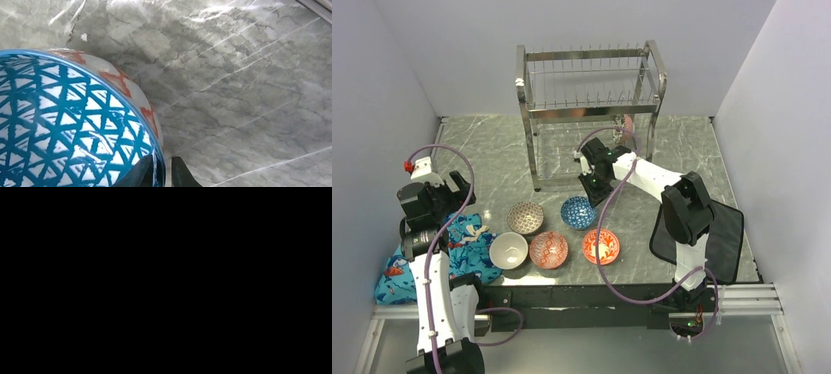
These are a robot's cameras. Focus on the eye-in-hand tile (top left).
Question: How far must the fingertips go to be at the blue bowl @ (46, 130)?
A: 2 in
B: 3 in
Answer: B: 3 in

